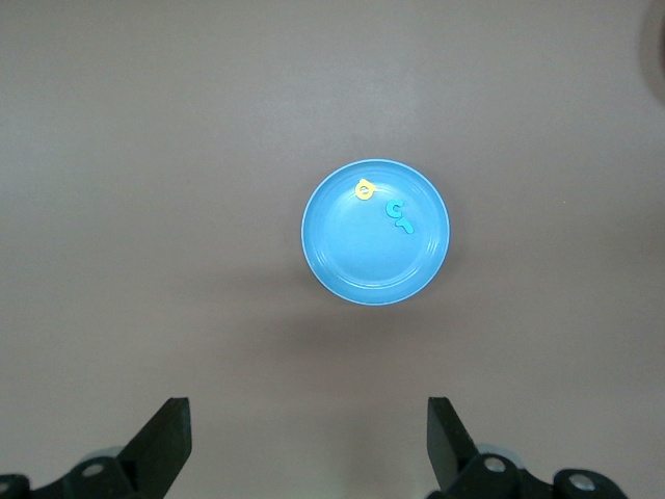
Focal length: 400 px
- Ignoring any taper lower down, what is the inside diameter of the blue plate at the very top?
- approximately 19 cm
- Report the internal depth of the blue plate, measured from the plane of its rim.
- approximately 2 cm
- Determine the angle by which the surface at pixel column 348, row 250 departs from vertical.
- approximately 87 deg
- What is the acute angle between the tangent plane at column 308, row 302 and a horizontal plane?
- approximately 0 deg
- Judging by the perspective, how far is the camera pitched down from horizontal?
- approximately 80 deg
